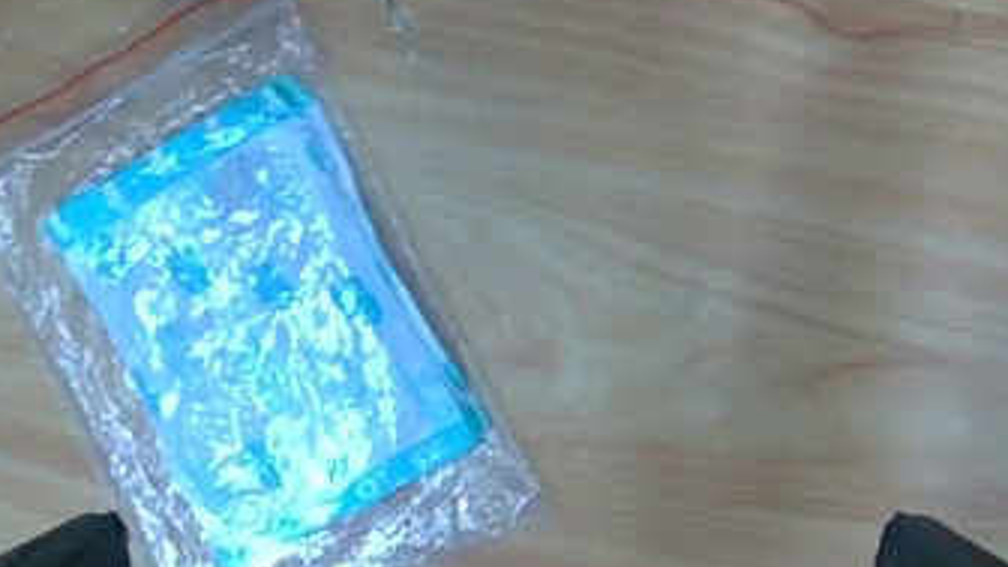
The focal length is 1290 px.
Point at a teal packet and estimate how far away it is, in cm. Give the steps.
Position in the image: (313, 460)
Edges: (76, 402), (401, 240)
Apparent size = √((401 − 76)² + (402 − 240)²) = 363 px
Actual size ≈ 8.2 cm
Distance = focal length × actual size / apparent size = 1290 × 8.2 / 363 = 29.1 cm
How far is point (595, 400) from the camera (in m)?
0.273
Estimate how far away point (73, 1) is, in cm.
27.9
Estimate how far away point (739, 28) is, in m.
0.261
